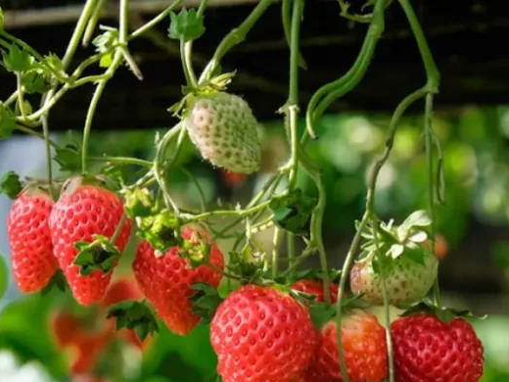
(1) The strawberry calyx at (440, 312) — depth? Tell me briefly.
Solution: The depth is 20.9 inches.
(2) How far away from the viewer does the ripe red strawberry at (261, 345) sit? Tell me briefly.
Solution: That's 19.9 inches.
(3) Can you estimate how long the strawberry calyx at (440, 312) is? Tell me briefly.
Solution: It comes to about 1.1 inches.
